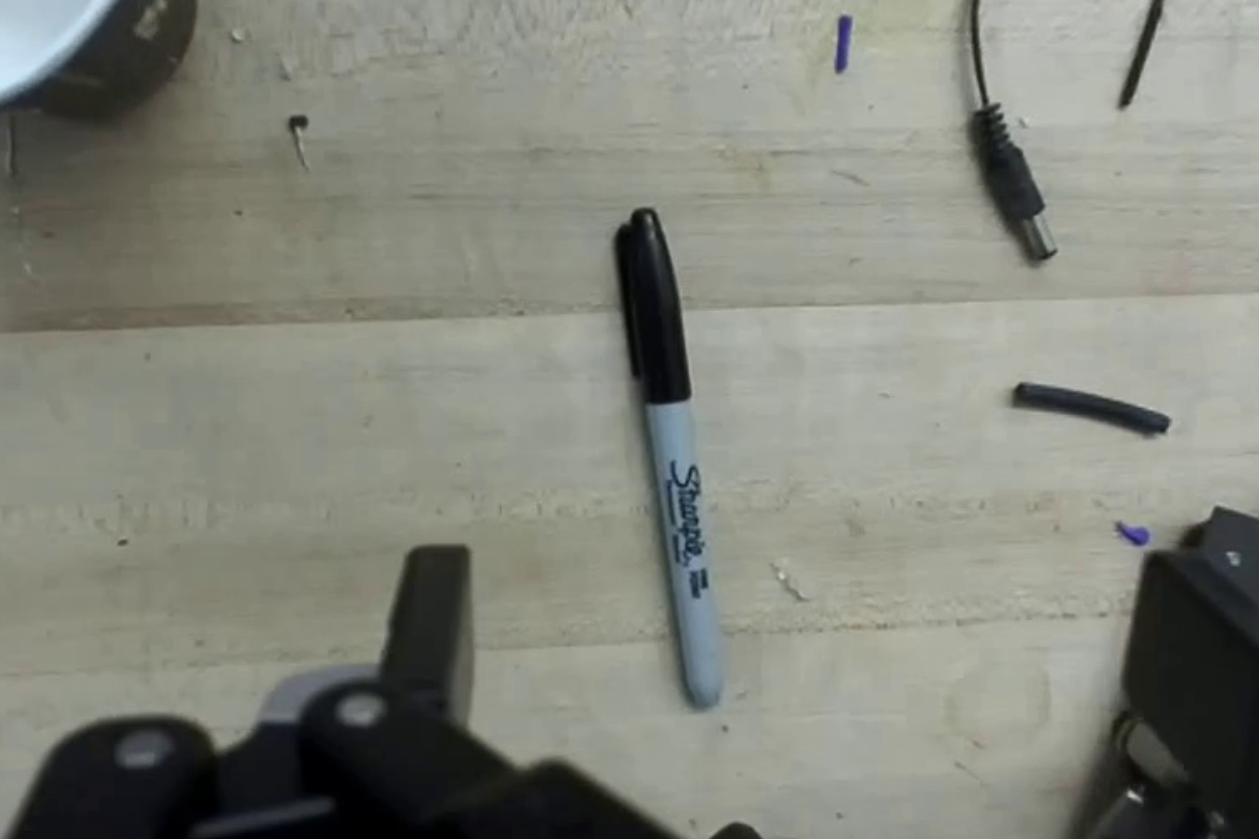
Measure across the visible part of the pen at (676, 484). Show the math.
Physical span ≈ 13.8 cm
Edges: (637, 210), (708, 709)
Span in pixels = sqrt((708 - 637)^2 + (709 - 210)^2) = 504 px
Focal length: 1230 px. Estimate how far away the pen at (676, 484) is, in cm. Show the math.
Depth = focal length * physical span / span in pixels = 1230 * 13.8 / 504 = 33.7 cm
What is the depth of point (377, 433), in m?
0.328
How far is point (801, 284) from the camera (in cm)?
33.3
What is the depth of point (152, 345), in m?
0.320
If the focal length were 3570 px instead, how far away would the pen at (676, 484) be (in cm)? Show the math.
Depth = focal length * physical span / span in pixels = 3570 * 13.8 / 504 = 97.8 cm
